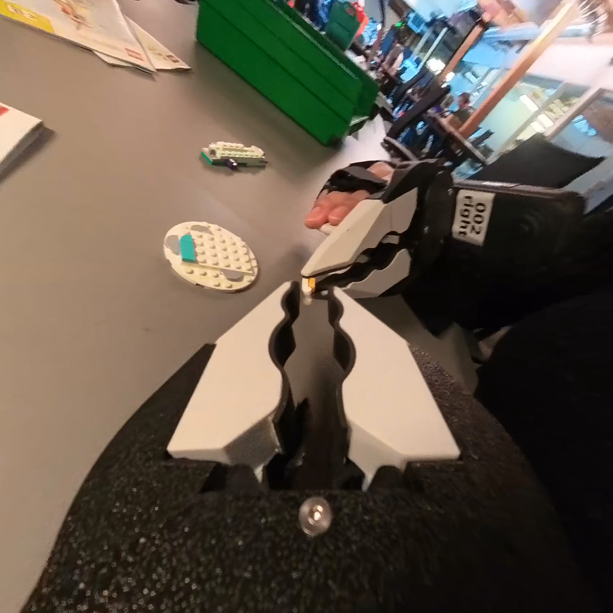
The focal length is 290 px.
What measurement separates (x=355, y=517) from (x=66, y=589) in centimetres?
4.7

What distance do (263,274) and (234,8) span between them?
0.464 meters

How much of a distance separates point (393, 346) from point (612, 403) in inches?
7.72

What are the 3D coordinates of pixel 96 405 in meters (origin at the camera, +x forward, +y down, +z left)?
(0.119, 0.042, 0.088)

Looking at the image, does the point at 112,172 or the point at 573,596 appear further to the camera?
the point at 112,172

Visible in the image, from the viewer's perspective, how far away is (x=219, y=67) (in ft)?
1.535

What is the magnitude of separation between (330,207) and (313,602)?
0.190 m

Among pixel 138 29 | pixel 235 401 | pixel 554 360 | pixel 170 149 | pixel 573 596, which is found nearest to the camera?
pixel 573 596

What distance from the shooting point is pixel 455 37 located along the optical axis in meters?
4.946

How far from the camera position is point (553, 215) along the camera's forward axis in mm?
175

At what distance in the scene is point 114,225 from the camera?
180 millimetres

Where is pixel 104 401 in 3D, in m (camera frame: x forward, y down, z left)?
(0.121, 0.041, 0.086)

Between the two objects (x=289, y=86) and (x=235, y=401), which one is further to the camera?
(x=289, y=86)

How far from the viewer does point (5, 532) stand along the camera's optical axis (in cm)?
8.8

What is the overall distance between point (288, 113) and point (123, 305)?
477 mm

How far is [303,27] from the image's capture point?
0.588 metres

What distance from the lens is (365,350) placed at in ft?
0.300

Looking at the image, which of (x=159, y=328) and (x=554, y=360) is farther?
(x=554, y=360)

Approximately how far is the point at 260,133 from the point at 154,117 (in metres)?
0.148

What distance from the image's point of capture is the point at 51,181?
177 millimetres

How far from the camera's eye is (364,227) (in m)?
0.164

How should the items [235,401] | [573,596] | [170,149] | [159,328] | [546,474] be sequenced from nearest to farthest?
[573,596], [235,401], [159,328], [546,474], [170,149]

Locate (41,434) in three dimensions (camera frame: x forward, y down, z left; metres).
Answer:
(0.106, 0.048, 0.098)
